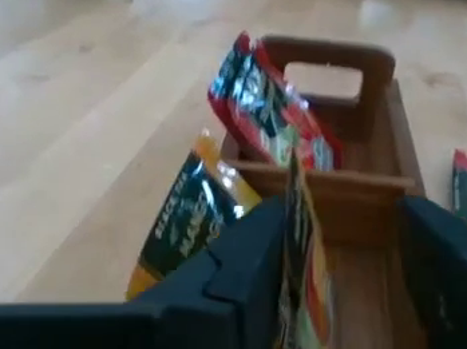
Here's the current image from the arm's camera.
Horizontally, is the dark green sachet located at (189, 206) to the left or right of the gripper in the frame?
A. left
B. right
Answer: A
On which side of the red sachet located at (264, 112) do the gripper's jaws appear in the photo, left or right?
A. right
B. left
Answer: A
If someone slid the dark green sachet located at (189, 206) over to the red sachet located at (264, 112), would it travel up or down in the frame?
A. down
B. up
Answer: B
